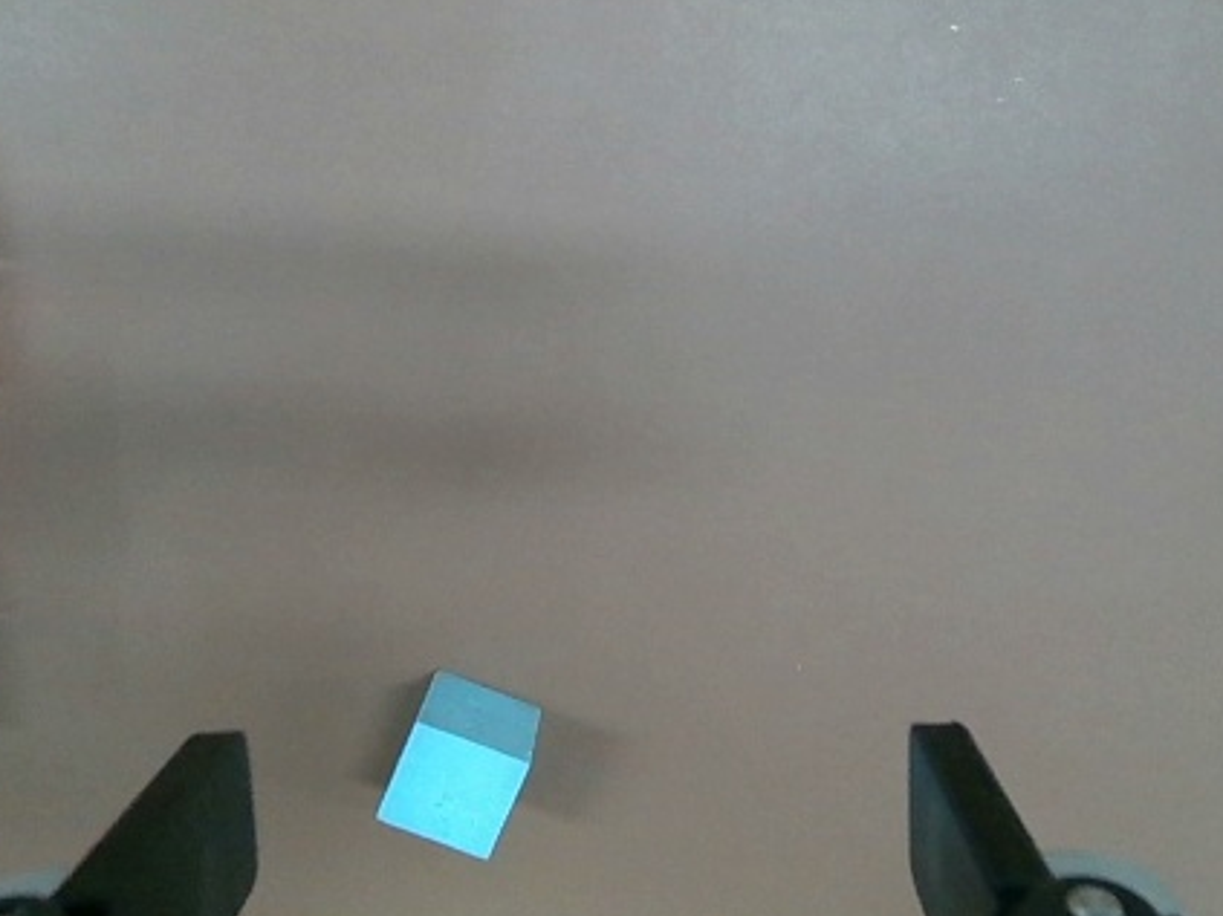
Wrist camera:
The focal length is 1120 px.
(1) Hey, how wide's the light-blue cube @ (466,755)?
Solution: That'd be about 0.061 meters.
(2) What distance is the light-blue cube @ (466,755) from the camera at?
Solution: The depth is 0.557 meters.
